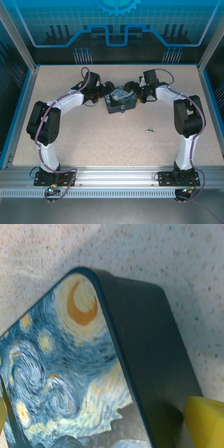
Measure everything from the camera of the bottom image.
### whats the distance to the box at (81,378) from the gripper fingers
Approx. 16 mm

